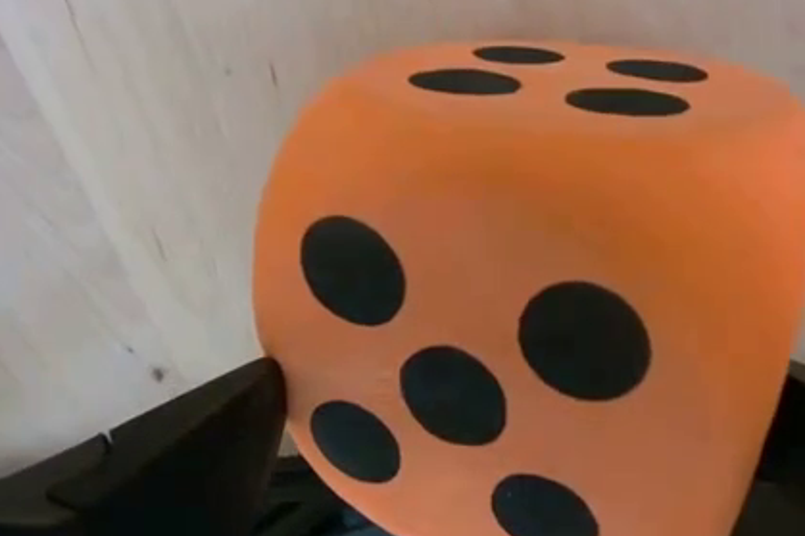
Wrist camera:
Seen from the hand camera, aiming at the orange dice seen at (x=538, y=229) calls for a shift up.
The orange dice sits 3 inches from the camera.
